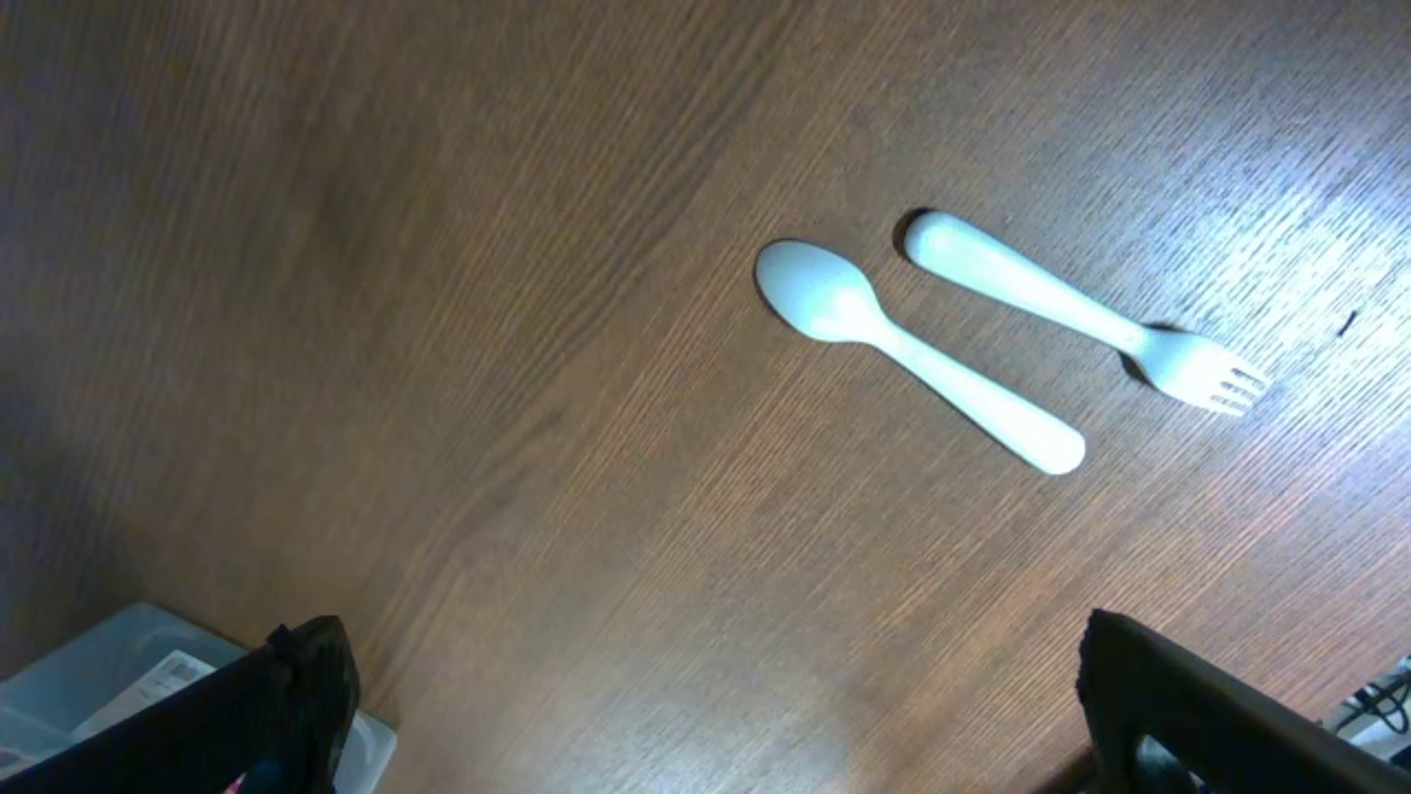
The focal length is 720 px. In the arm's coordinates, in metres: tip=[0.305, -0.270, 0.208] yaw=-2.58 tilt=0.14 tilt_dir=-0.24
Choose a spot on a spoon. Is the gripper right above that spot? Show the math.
Spoon: at (816, 287)
Spot straight below the gripper: (753, 312)
Error right in the image ≈ 0.025 m
Error up in the image ≈ 0.013 m
Image right, in the arm's axes = (cos(yaw), sin(yaw)) = (cos(-2.58), sin(-2.58)) = (-0.846, -0.533)
Image up, in the arm's axes = (-sin(yaw), cos(yaw)) = (0.533, -0.846)
Move = error right · image right + error up · image up = 0.025 · (-0.846, -0.533) + 0.013 · (0.533, -0.846) = (-0.014, -0.024) m
New position = tip + move = (0.305, -0.270) + (-0.014, -0.024) = (0.291, -0.294) m
Length of the move = √((-0.014)² + (-0.024)²) = 0.028 m
Lined up (within 0.02 m)? 0.028 ≥ 0.02, so no
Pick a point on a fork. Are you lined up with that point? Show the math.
Fork: at (1187, 365)
Spot straight below the gripper: (753, 312)
Error right in the image ≈ 0.169 m
Error up in the image ≈ -0.014 m
Image right, in the arm's axes = (cos(yaw), sin(yaw)) = (cos(-2.58), sin(-2.58)) = (-0.846, -0.533)
Image up, in the arm's axes = (-sin(yaw), cos(yaw)) = (0.533, -0.846)
Move = error right · image right + error up · image up = 0.169 · (-0.846, -0.533) + (-0.014) · (0.533, -0.846) = (-0.150, -0.078) m
New position = tip + move = (0.305, -0.270) + (-0.150, -0.078) = (0.155, -0.348) m
Length of the move = √((-0.150)² + (-0.078)²) = 0.169 m
Lined up (within 0.02 m)? 0.169 ≥ 0.02, so no
